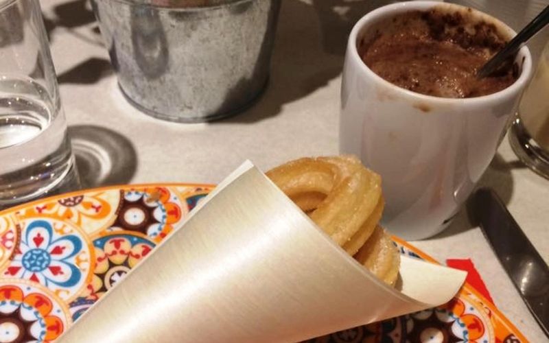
**Longest visible extent of the hot chocolate? Give it in centimetres. Leave out the unit.**
7.0

**what's the real distance the fried churro ring at [343, 207] to the hot chocolate at [436, 54]
Give it in centimetres. Leave out the unit.**
11.6

**For my depth test, please say which of the fried churro ring at [343, 207] and the hot chocolate is the farther object.**
hot chocolate

